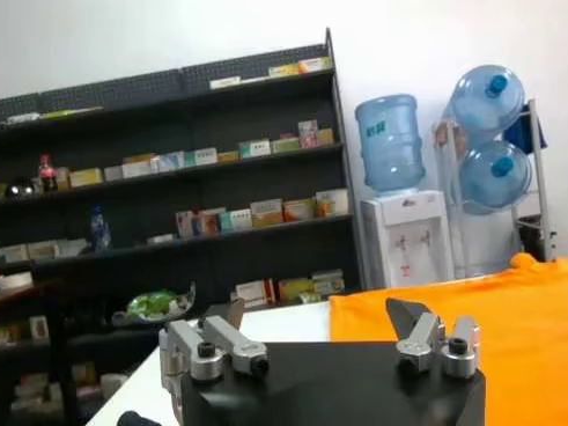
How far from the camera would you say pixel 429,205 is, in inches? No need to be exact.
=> 60 inches
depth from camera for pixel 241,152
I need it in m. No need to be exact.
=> 1.79 meters
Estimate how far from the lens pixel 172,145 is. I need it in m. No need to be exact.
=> 1.92 meters
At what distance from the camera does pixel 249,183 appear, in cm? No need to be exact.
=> 191 centimeters
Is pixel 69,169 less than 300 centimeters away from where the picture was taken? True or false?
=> True
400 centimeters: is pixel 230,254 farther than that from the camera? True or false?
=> False
